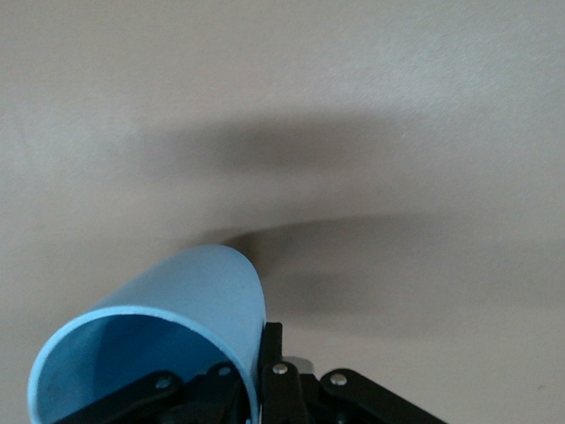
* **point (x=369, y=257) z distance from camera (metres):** 0.21
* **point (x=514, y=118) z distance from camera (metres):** 0.18
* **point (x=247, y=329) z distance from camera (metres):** 0.13
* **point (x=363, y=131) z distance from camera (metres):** 0.19
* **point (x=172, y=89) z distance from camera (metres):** 0.21
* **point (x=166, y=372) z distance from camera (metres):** 0.11
